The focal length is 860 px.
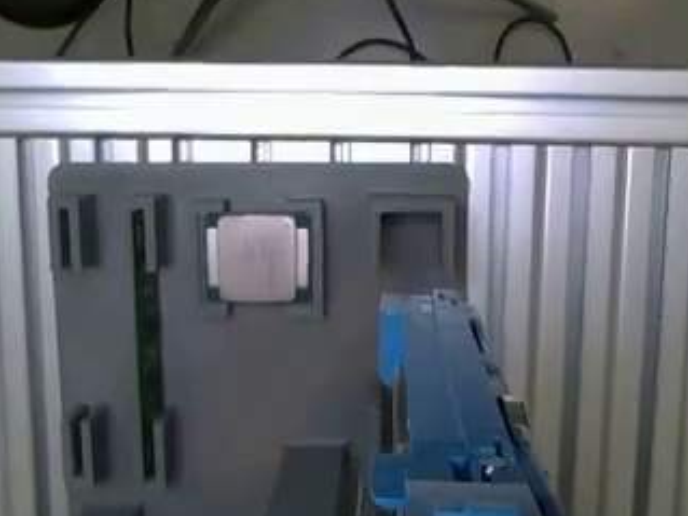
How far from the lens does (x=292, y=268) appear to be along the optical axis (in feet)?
1.359

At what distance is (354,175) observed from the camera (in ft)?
1.378

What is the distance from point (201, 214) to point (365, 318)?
3.75 inches

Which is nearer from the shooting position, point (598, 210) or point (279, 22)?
point (598, 210)

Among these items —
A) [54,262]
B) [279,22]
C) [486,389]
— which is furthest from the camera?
[279,22]

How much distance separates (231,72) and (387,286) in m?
0.129

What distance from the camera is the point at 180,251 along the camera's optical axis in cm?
42.2

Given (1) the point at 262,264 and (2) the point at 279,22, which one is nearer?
(1) the point at 262,264

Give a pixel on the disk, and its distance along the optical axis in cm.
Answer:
(432, 381), 17.7 cm

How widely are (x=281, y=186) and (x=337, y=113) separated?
4.5cm

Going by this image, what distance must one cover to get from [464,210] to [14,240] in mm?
226

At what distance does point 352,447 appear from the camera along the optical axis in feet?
1.428

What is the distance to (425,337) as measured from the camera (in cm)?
20.5

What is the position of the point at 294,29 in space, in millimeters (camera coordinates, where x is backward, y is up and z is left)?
(-1139, 305, 66)

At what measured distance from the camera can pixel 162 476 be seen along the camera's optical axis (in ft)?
1.395

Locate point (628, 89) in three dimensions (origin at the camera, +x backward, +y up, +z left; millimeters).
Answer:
(-412, 82, -139)

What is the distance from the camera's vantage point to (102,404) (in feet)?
1.428

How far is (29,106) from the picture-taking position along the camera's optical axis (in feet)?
1.397
